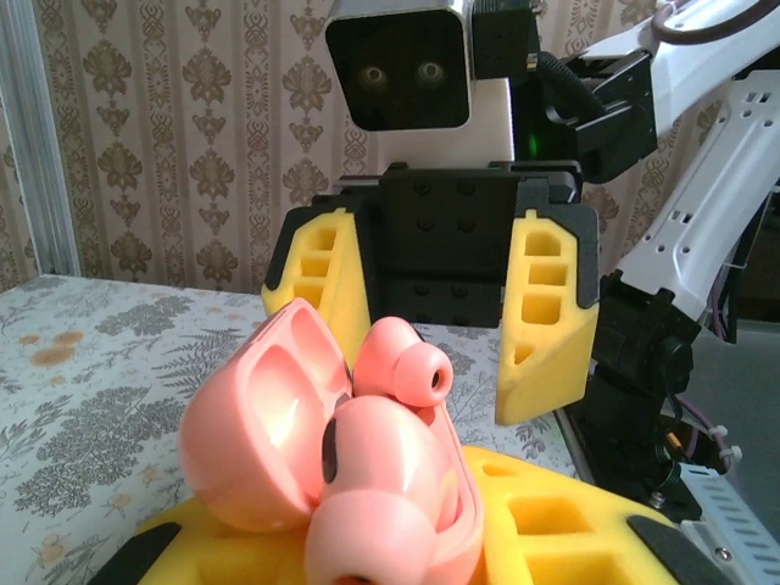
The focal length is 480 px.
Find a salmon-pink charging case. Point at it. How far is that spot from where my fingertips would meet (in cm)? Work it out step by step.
Where the fingertips would meet: pixel (403, 466), depth ≈ 9.4 cm
Salmon-pink charging case: pixel (252, 425), depth ≈ 5.1 cm
Ahead = object depth - fingertip depth = 5.1 - 9.4 = -4.3 cm
Right of the fingertips ≈ -1.7 cm
Down from the fingertips ≈ -2.0 cm
Straight-line distance = √(ahead² + right² + down²) = √((-4.3)² + (-1.7)² + (-2.0)²) = 5.0 cm
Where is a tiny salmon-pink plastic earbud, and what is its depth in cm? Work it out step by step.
Location: (399, 366)
Edge pixels: (358, 352), (453, 372)
Apparent size = √((453 - 358)² + (372 - 352)²) = 97 px
Real size ≈ 1.9 cm
Depth = focal length · real size / apparent size = 480 · 1.9 / 97 = 9.4 cm
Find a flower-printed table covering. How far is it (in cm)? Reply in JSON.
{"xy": [104, 360], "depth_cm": 50.5}
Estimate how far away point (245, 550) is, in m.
0.059
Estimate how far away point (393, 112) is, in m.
0.156
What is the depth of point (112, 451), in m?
0.383
